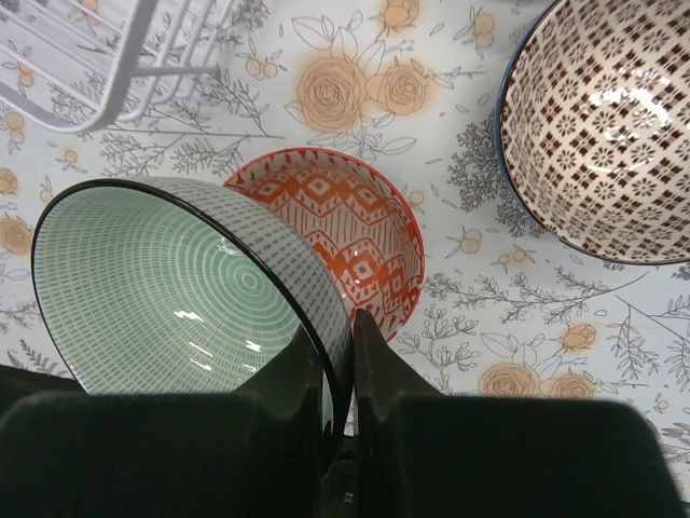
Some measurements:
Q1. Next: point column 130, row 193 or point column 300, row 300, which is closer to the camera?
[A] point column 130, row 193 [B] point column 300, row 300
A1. B

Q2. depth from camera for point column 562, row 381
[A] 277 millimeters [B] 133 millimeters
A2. A

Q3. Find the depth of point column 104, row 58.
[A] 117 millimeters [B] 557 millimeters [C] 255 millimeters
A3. C

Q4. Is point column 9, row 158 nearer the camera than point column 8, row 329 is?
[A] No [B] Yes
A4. B

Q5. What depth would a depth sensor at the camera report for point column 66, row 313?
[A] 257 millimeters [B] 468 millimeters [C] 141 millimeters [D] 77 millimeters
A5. C

